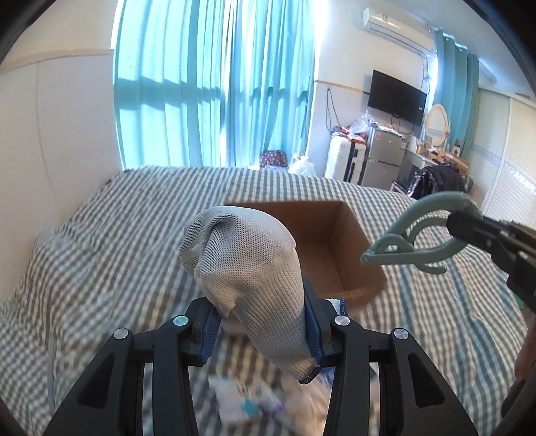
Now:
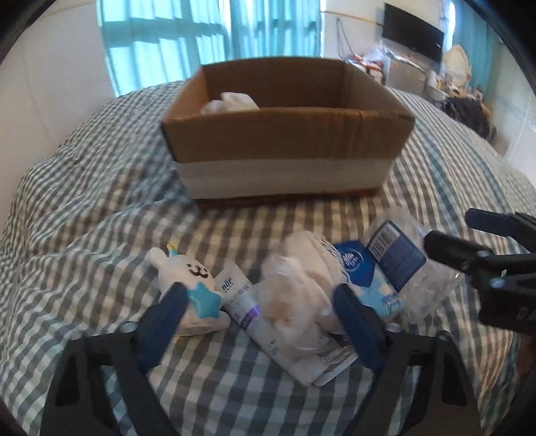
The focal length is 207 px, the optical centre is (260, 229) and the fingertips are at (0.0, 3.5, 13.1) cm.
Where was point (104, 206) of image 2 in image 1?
[145, 323]
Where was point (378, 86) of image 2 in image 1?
[364, 236]
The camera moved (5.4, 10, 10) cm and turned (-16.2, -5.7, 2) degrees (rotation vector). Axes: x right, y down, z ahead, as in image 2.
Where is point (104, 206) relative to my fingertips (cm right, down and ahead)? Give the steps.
Same point in image 1: (145, 323)
Lens distortion: too large to triangulate
Depth ≈ 20.8 cm
Right of the camera ≈ -20.0 cm
Down from the camera ≈ -3.0 cm
From the fingertips = (right, down, depth) - fingertips = (-20.0, -3.0, 20.8) - (0.0, 3.5, 13.1) = (-20.0, -6.5, 7.7) cm
Between the fingers? no
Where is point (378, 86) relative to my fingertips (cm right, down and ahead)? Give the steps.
Same point in image 1: (364, 236)
Lens distortion: too large to triangulate
Depth ≈ 16.3 cm
Right of the camera ≈ 13.4 cm
Down from the camera ≈ -16.3 cm
From the fingertips = (right, down, depth) - fingertips = (13.4, -16.3, 16.3) - (0.0, 3.5, 13.1) = (13.4, -19.8, 3.2) cm
Between the fingers? no
